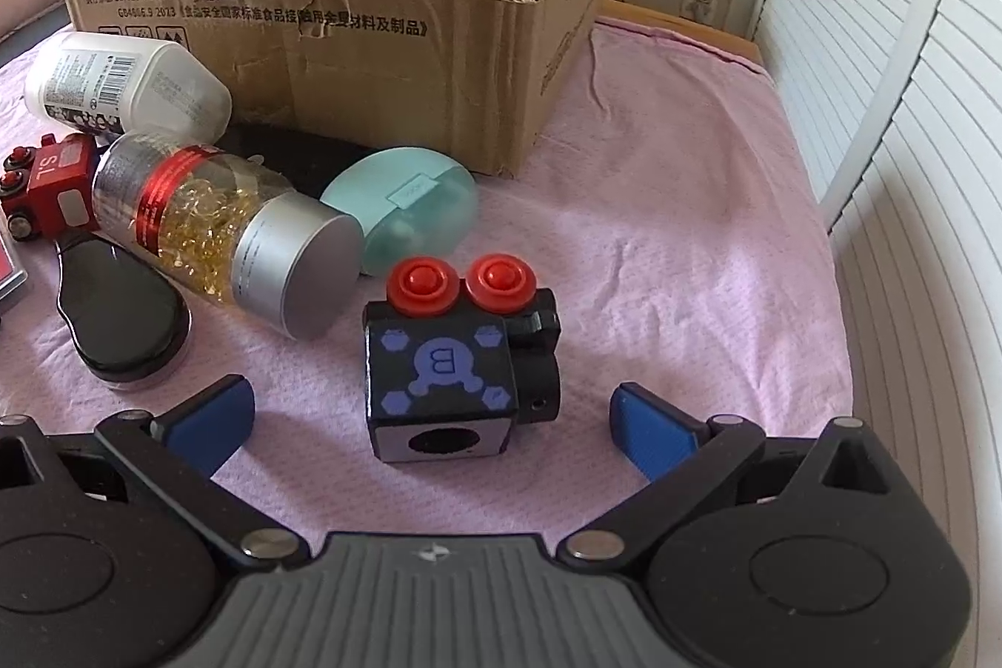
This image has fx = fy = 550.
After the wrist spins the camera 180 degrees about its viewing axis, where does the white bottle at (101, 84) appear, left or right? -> right
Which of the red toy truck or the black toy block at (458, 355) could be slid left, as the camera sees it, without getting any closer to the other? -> the red toy truck
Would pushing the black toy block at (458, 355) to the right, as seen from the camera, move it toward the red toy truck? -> no
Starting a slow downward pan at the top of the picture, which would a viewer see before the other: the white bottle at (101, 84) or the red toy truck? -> the white bottle
